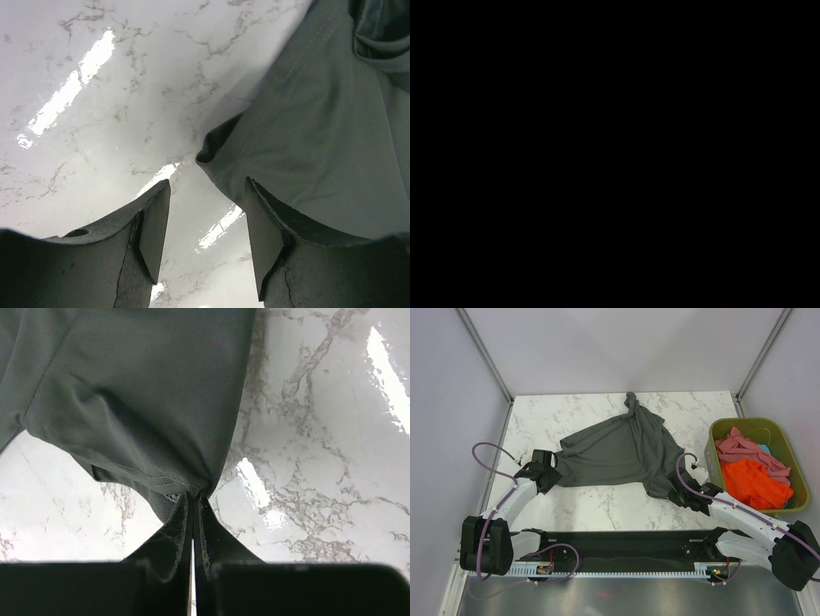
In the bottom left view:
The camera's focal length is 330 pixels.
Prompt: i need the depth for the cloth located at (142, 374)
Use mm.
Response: Approximately 179 mm.

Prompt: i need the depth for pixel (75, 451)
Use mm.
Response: Approximately 208 mm.

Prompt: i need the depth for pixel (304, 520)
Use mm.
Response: Approximately 182 mm.

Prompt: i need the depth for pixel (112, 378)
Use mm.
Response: Approximately 186 mm.

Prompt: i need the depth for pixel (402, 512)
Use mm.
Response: Approximately 163 mm.

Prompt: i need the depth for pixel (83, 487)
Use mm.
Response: Approximately 228 mm.

